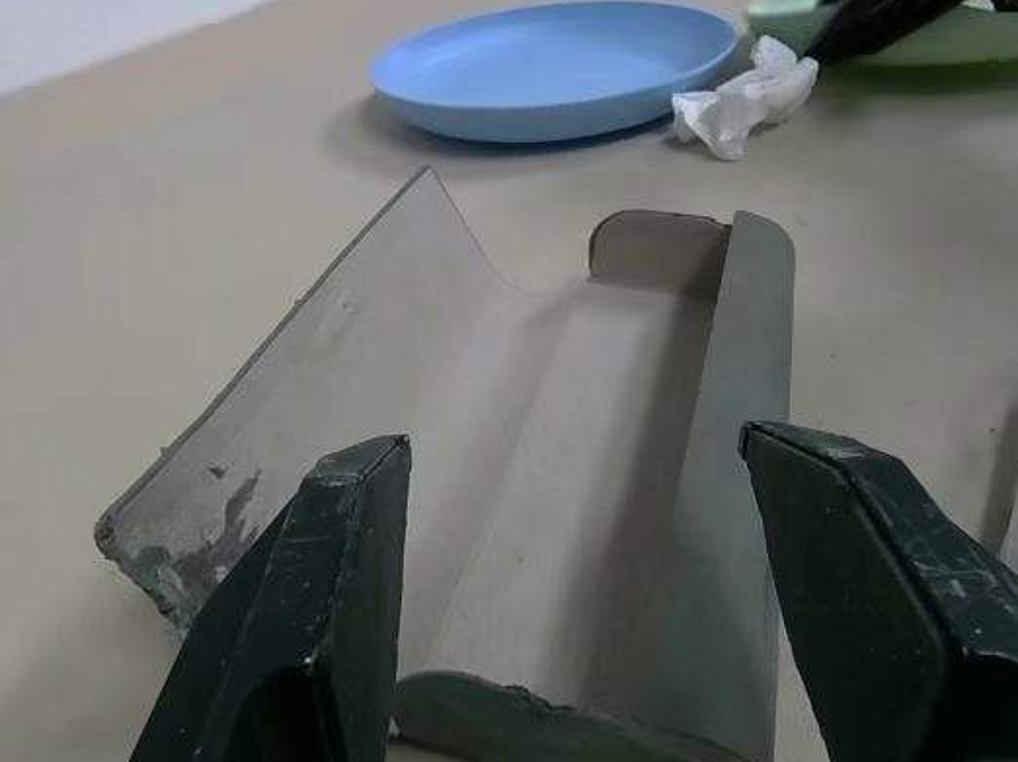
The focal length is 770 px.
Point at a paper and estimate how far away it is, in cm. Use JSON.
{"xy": [765, 94], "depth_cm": 31.9}
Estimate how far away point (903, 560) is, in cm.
6.7
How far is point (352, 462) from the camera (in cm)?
8.5
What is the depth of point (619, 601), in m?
0.154
